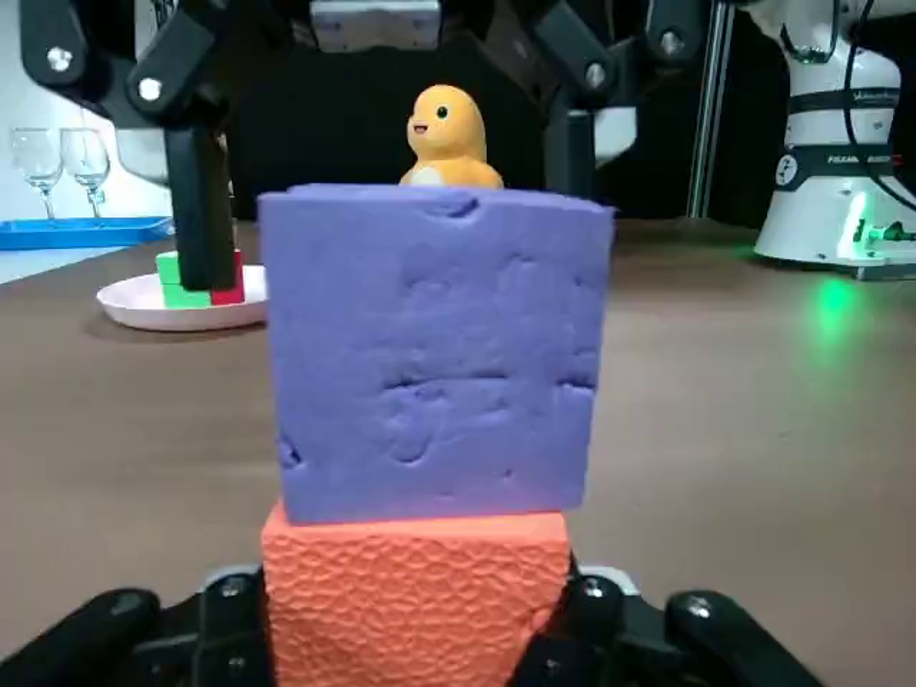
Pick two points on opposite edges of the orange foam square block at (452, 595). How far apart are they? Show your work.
Physical size: about 5.6 cm
Endpoints: (266, 595), (561, 595)
Size in the image = 561 - 266 = 295 px
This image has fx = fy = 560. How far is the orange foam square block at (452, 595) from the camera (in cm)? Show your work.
Depth = focal length * physical size / size in the image = 560 * 5.6 / 295 = 10.6 cm
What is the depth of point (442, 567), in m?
0.10
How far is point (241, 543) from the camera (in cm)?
19.6
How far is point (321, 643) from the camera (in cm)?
10.4
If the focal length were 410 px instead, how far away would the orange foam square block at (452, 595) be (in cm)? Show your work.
Depth = focal length * physical size / size in the image = 410 * 5.6 / 295 = 7.8 cm
